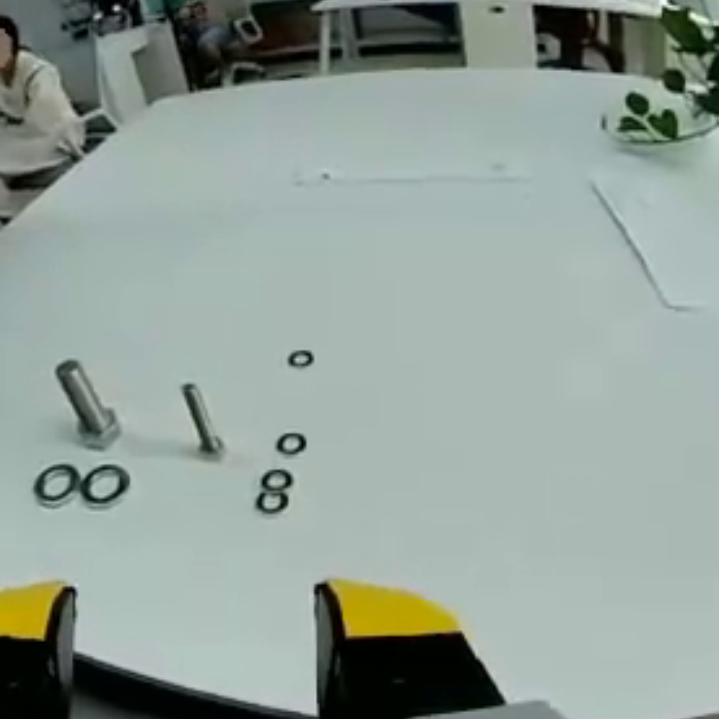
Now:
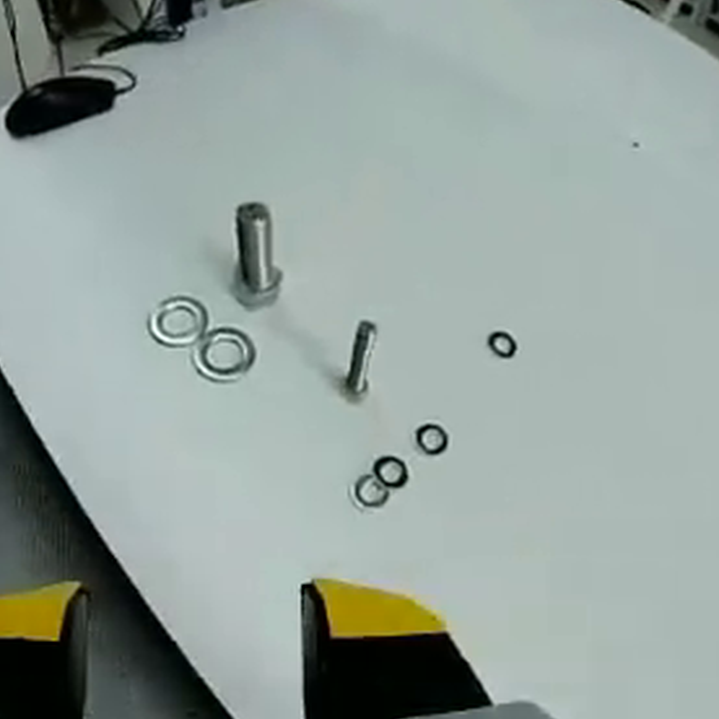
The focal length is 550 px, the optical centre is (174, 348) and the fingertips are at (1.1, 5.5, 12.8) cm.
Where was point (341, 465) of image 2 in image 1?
[235, 501]
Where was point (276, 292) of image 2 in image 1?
[116, 425]
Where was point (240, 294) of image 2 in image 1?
[91, 442]
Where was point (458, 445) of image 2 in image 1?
[312, 438]
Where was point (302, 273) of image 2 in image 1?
[128, 405]
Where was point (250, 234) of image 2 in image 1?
[74, 384]
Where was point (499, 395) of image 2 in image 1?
[321, 388]
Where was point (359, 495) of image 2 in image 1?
[264, 508]
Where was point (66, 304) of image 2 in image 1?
out of view
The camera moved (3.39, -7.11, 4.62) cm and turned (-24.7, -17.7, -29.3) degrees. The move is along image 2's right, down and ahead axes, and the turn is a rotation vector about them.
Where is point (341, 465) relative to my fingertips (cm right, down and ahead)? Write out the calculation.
In image 1: (235, 501)
Lens distortion: small
With the camera's turn undone = (235, 501) rotated by (24.7, 17.7, 29.3) degrees = (381, 325)
Parallax in y = 325 - 465 = -140 px
Pixels from centre = 325 - 348 = -23 px
Depth = (focal length · move down - pixels from centre · move ahead) / parallax = (550 · (-7.11) - (-23) · 4.62) / (-140) = (-3910.5 - (-106.26)) / (-140) = -3804.24 / (-140) = 27.2 cm
Right of the camera ≈ 8.6 cm
Down from the camera ≈ 6.1 cm
From the fingertips = (right, down, depth) - fingertips = (8.6, 6.1, 27.2) - (1.1, 5.5, 12.8) = (7.5, 0.6, 14.4) cm
Between the fingers? no
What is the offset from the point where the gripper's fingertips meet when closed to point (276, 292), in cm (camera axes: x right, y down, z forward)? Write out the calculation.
In image 1: (116, 425)
Lens distortion: small
With the camera's turn undone = (116, 425) rotated by (24.7, 17.7, 29.3) degrees = (315, 195)
Parallax in y = 195 - 292 = -97 px
Pixels from centre = 195 - 348 = -153 px
Depth = (focal length · move down - pixels from centre · move ahead) / parallax = (550 · (-7.11) - (-153) · 4.62) / (-97) = (-3910.5 - (-706.86)) / (-97) = -3203.64 / (-97) = 33.0 cm
Right of the camera ≈ 6.2 cm
Down from the camera ≈ -3.5 cm
From the fingertips = (right, down, depth) - fingertips = (6.2, -3.5, 33.0) - (1.1, 5.5, 12.8) = (5.1, -9.0, 20.2) cm
Between the fingers? no
